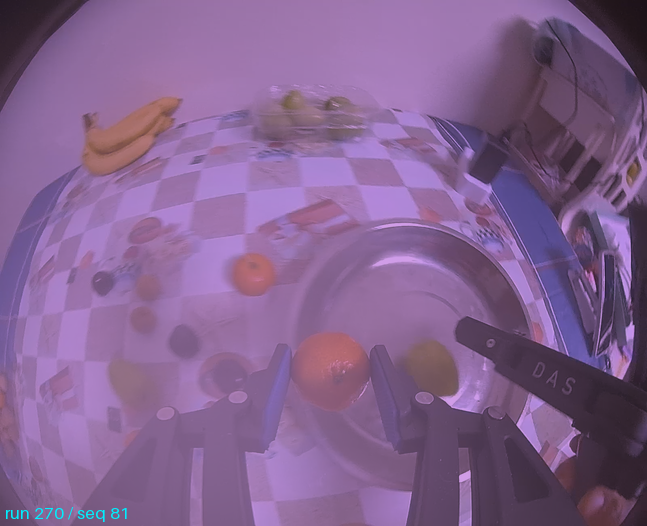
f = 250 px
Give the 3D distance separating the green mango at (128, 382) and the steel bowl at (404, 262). 27.1 cm
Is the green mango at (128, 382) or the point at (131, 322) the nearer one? the green mango at (128, 382)
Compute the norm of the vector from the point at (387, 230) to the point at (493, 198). 24.8 cm
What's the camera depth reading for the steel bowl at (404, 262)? 23.7 cm
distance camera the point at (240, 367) 17.0 cm
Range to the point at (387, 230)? 21.9 cm
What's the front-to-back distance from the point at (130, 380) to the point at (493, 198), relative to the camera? 18.0 cm
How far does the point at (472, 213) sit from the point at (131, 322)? 41.3 cm
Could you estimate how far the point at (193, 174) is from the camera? 27.6 cm
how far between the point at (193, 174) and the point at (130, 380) 26.6 cm
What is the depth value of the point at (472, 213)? 29.0 cm
